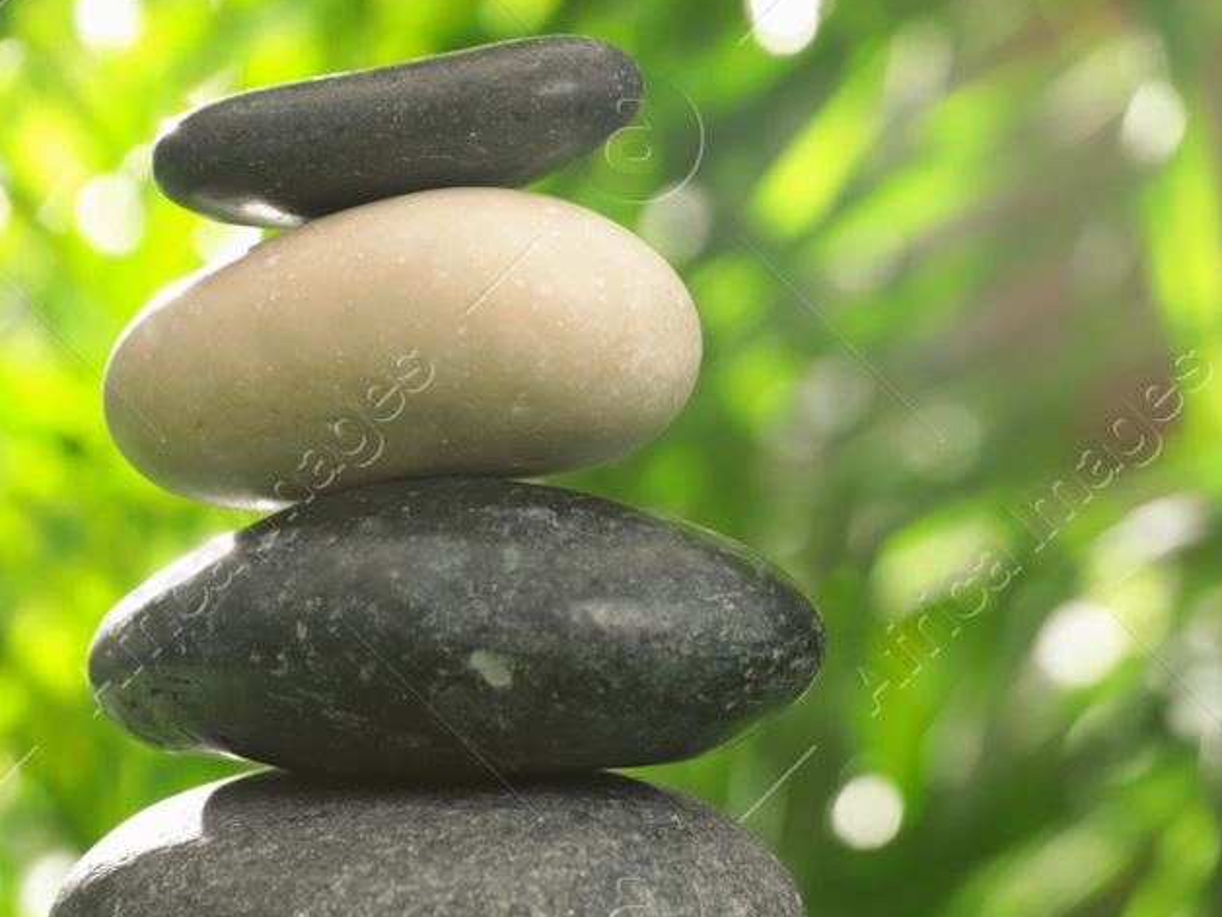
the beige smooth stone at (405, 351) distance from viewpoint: 25.8 cm
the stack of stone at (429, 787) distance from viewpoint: 26.8 cm
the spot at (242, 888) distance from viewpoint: 25.2 cm
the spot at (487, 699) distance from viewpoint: 25.9 cm
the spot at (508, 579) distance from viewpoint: 25.7 cm
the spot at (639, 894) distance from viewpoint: 25.6 cm
